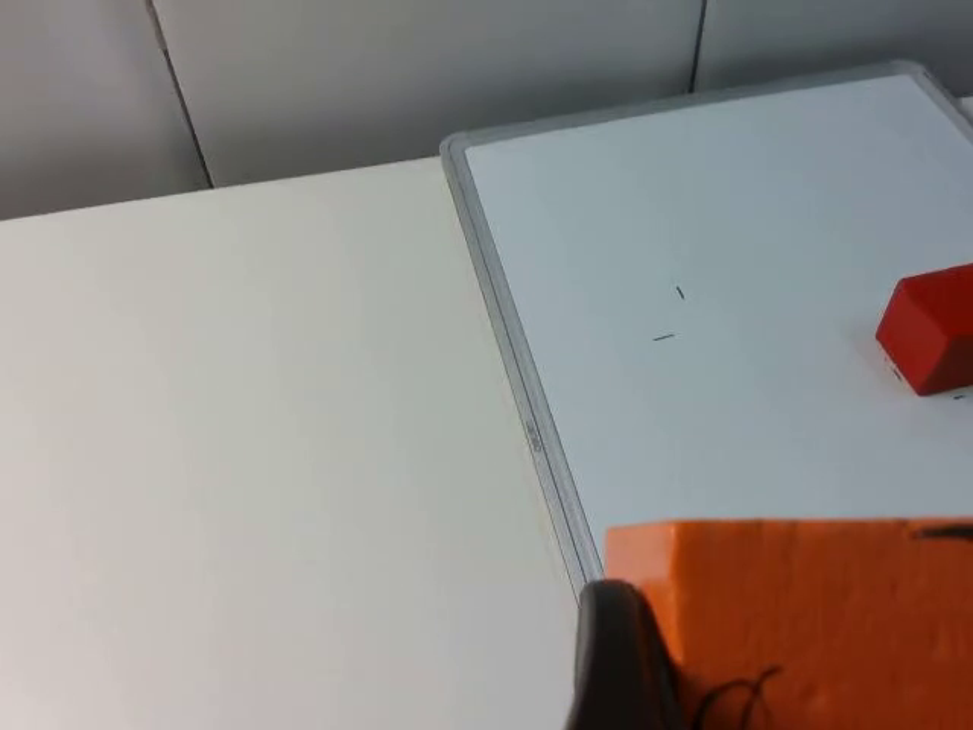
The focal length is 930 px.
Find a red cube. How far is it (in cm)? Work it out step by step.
Location: (931, 329)
Opposite edges: (924, 272), (924, 394)
Span in pixels = 394 - 272 = 122 px
Real span ≈ 6.9 cm
Distance = focal length × real span / span in pixels = 930 × 6.9 / 122 = 52.6 cm
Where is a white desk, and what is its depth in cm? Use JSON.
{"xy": [260, 443], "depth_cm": 54.2}
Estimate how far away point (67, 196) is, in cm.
73.8
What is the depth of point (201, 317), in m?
0.610
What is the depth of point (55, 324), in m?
0.609
